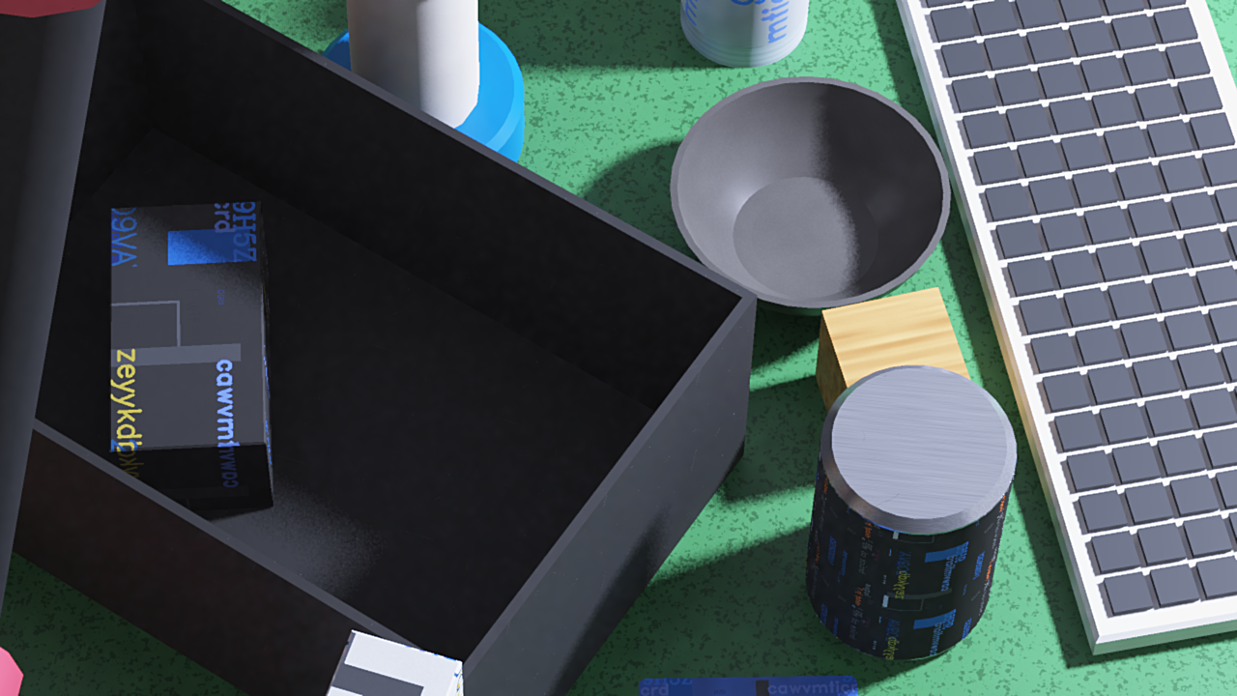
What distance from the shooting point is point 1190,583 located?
1.550m

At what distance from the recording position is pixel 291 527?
157.3cm

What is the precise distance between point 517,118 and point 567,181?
39mm

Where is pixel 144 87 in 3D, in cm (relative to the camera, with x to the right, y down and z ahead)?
(-19.9, -11.0, 164.9)

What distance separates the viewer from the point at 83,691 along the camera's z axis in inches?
60.45

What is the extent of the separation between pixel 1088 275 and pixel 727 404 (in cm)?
18.5

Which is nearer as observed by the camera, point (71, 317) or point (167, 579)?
point (167, 579)

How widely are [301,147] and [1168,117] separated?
371 mm

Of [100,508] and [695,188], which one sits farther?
[695,188]

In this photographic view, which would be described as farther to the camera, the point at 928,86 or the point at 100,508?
the point at 928,86

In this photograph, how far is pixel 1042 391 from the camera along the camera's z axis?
1600 millimetres

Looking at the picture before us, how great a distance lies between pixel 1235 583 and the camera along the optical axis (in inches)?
61.02

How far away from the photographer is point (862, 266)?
1.642 metres

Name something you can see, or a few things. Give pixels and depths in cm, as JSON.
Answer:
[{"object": "box", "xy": [191, 353], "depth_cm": 155.5}, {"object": "bowl", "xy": [810, 193], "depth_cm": 166.2}]

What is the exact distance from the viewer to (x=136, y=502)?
1454mm

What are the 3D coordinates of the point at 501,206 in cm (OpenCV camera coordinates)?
(-4.6, -5.6, 155.1)

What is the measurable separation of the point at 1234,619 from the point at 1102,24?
290 millimetres

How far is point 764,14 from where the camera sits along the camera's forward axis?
1.669 meters
